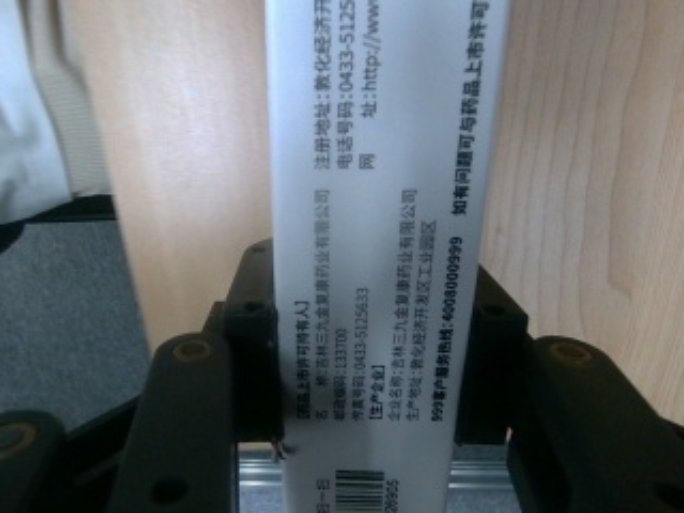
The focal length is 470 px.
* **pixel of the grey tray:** not in frame
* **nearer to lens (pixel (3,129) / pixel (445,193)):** pixel (445,193)
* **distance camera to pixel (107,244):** 86.7cm
